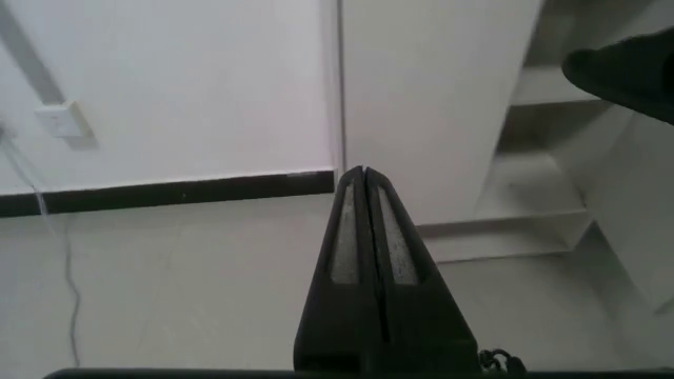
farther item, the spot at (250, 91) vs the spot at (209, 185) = The spot at (209, 185)
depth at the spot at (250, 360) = 53.4cm
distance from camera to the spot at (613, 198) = 52.1cm
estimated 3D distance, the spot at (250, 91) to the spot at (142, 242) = 38.4cm
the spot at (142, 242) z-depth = 70.3cm
